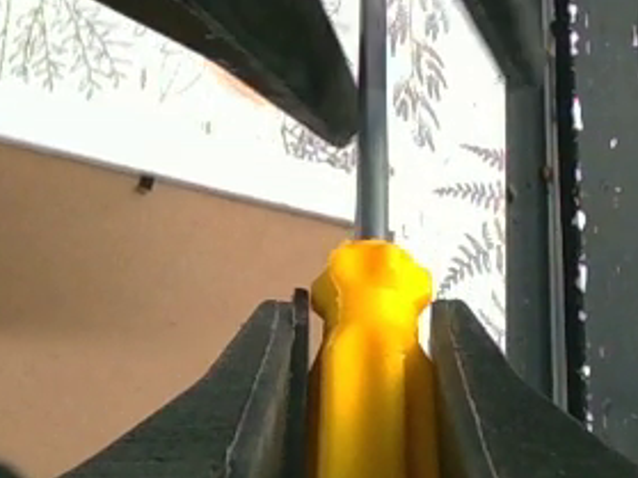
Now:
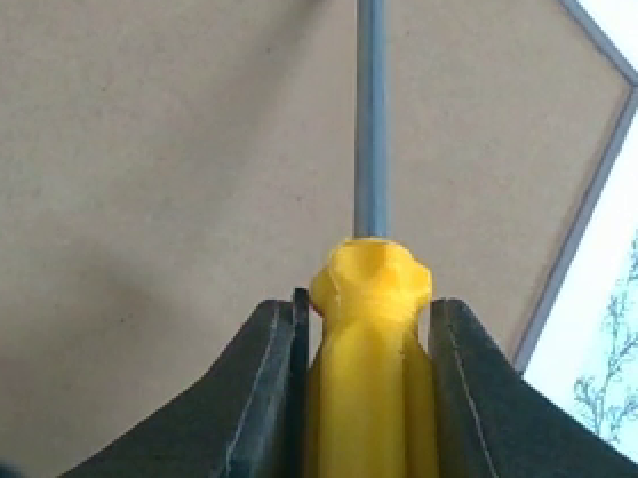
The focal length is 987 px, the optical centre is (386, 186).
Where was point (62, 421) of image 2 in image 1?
out of view
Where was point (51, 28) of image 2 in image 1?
out of view
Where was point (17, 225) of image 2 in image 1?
out of view
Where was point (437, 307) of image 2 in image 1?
on the gripper
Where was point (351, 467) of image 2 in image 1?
moved
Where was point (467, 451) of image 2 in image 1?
on the gripper
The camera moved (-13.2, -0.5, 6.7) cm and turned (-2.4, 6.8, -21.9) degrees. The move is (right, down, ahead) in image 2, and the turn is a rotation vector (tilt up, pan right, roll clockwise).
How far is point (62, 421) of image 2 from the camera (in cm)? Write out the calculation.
Match in image 1: out of view, so can't triangulate
Estimated depth ≈ 16.8 cm
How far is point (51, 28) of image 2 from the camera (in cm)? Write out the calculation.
Match in image 1: out of view, so can't triangulate
Estimated depth ≈ 16.9 cm
